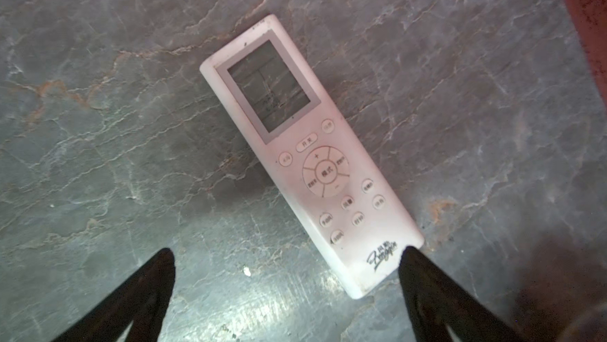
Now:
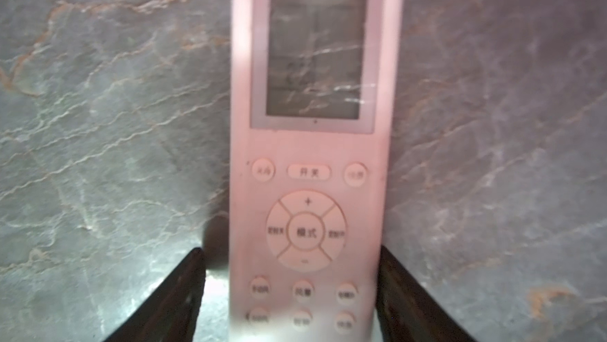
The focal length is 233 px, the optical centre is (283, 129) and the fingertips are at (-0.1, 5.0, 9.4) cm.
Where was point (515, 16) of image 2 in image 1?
[385, 43]
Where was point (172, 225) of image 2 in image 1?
[194, 188]
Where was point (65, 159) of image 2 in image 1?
[119, 150]
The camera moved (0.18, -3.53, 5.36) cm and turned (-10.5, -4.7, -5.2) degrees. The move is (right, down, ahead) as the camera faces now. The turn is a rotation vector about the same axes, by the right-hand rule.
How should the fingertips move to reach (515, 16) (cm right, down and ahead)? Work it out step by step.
Same point in image 1: (385, 43)
Lens distortion: small
With the camera's turn undone = (385, 43) rotated by (10.5, 4.7, 5.2) degrees = (430, -3)
Shift in x = 430 - 515 = -85 px
Pixels from centre = 430 - 283 = 147 px
Depth = (focal length × move right - pixels from centre × move ahead) / shift = (233 × 0.18 - 147 × 5.36) / (-85) = (41.94 - 787.92) / (-85) = -745.98 / (-85) = 8.8 cm
Right of the camera ≈ 8.8 cm
Down from the camera ≈ -4.0 cm
Offset = (right, down, depth) - fingertips = (8.8, -4.0, 8.8) - (-0.1, 5.0, 9.4) = (8.9, -9.0, -0.6) cm
Would the fingertips close on that exact spot? no
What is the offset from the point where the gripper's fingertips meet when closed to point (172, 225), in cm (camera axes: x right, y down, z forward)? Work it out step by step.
Same point in image 1: (194, 188)
Lens distortion: small
With the camera's turn undone = (194, 188) rotated by (10.5, 4.7, 5.2) degrees = (214, 136)
Shift in y = 136 - 225 = -89 px
Pixels from centre = 136 - 129 = 7 px
Depth = (focal length × move down - pixels from centre × move ahead) / shift = (233 × (-3.53) - 7 × 5.36) / (-89) = (-822.49 - 37.52) / (-89) = -860.01 / (-89) = 9.7 cm
Right of the camera ≈ -4.6 cm
Down from the camera ≈ 3.7 cm
Offset = (right, down, depth) - fingertips = (-4.6, 3.7, 9.7) - (-0.1, 5.0, 9.4) = (-4.5, -1.3, 0.3) cm
Would the fingertips close on that exact spot? maybe
